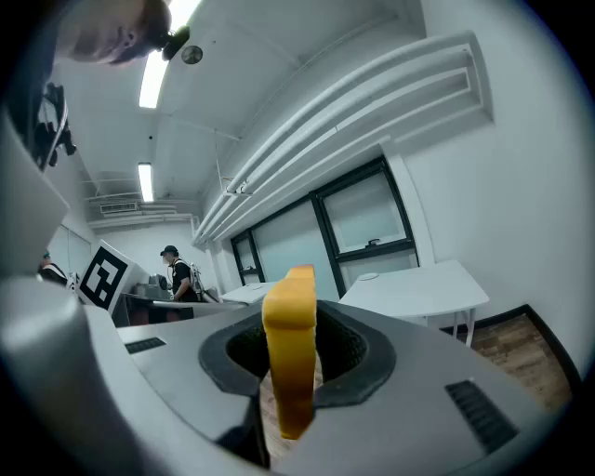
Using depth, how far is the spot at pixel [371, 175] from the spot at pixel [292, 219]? The actual distance between the spot at pixel [371, 175] and the spot at pixel [292, 219] is close to 1.21 metres.
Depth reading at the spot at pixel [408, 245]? The spot at pixel [408, 245] appears at a camera distance of 1.12 metres.
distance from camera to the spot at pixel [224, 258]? From where the picture was taken, the spot at pixel [224, 258] is about 3.16 metres away.
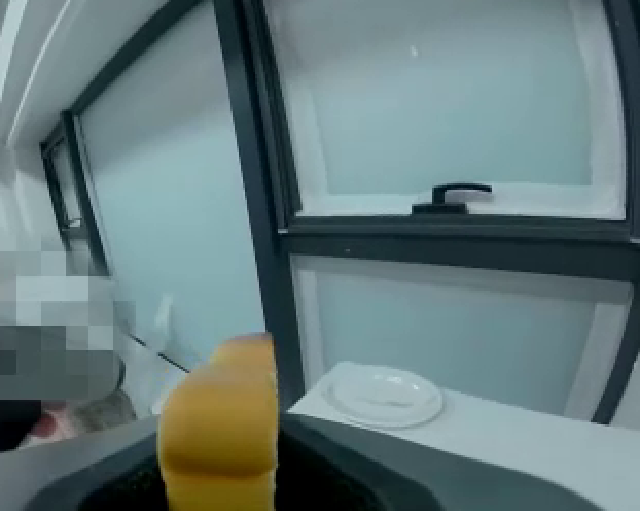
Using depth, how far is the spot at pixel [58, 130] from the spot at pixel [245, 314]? The actual distance between the spot at pixel [58, 130] and the spot at pixel [245, 314] is close to 2.08 metres.
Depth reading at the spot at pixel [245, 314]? The spot at pixel [245, 314] appears at a camera distance of 1.18 metres.
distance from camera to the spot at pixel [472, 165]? From where the picture was taken, the spot at pixel [472, 165] is about 0.65 metres away.
